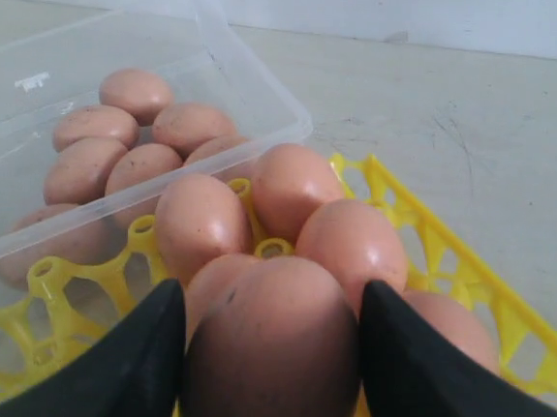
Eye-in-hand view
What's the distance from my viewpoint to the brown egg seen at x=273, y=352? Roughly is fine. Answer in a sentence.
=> Along the camera's viewing axis, the brown egg seen at x=273, y=352 is 97 mm out.
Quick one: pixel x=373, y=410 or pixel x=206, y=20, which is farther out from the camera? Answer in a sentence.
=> Of pixel x=206, y=20 and pixel x=373, y=410, the camera is farther from pixel x=206, y=20.
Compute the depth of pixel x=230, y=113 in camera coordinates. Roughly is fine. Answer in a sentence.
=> Relative to the camera, pixel x=230, y=113 sits at a depth of 373 mm.
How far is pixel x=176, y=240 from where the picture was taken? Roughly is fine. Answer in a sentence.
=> Looking through the camera, pixel x=176, y=240 is about 200 mm away.
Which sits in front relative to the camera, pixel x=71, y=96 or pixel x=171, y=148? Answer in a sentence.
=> Pixel x=71, y=96 and pixel x=171, y=148 differ in depth, and the closer of them is pixel x=171, y=148.
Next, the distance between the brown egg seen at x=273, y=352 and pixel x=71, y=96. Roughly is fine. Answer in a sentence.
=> A string stretched from the brown egg seen at x=273, y=352 to pixel x=71, y=96 would measure 402 mm.
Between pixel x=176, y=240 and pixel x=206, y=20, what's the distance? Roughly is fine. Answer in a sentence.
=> distance from pixel x=176, y=240 to pixel x=206, y=20 is roughly 279 mm
